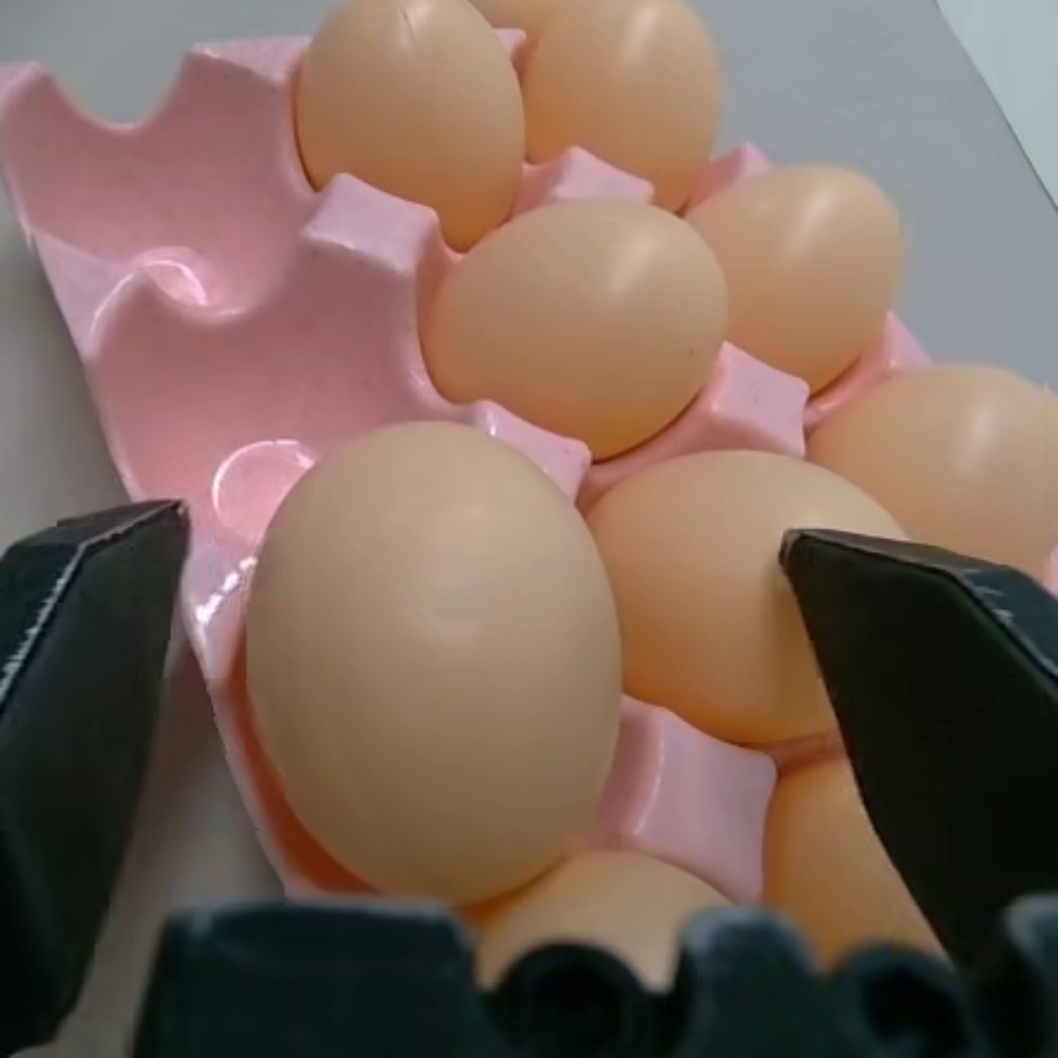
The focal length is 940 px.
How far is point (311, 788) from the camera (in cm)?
9.0
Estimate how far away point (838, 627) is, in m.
0.09
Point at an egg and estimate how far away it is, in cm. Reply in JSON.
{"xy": [437, 655], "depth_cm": 8.8}
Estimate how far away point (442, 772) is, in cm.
8.6
